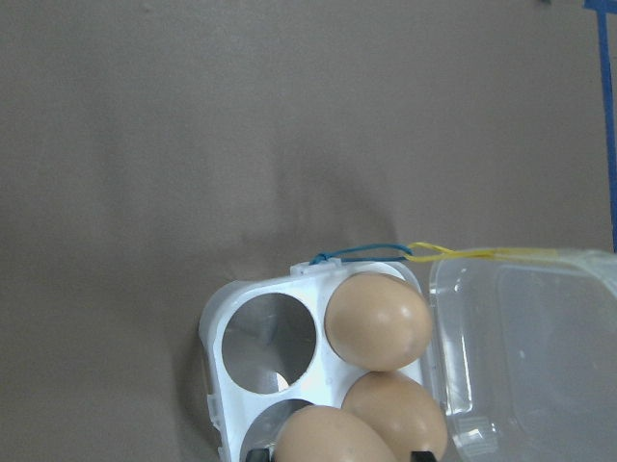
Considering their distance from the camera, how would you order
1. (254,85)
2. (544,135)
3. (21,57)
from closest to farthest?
(21,57) < (254,85) < (544,135)

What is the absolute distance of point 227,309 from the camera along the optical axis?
18.4 cm

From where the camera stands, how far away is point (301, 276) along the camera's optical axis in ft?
0.655

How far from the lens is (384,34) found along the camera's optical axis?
253 millimetres

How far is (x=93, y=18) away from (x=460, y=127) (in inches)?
8.08

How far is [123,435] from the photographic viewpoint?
0.197m

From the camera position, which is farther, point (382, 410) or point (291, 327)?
point (291, 327)

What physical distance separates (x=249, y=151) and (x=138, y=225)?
6.3 cm

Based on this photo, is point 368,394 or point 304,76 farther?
point 304,76

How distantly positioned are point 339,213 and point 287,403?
0.100 metres

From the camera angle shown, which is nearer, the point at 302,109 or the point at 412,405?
the point at 412,405

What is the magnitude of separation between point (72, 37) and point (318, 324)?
16.4 centimetres

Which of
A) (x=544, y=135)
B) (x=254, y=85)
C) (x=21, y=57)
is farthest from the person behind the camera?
(x=544, y=135)

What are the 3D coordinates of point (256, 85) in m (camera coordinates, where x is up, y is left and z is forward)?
(0.074, 0.026, 0.223)

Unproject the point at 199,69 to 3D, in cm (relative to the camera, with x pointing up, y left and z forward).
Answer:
(7.8, 5.2, 21.2)

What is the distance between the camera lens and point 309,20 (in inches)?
9.24

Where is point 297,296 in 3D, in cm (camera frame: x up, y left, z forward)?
(-2.8, 0.5, 20.0)

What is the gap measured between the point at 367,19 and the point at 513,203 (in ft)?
0.486

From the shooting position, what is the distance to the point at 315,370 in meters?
0.203

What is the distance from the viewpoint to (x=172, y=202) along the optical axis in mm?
206

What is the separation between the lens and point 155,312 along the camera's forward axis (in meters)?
0.203

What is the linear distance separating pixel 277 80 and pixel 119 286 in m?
0.125

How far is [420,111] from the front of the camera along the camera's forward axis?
263mm
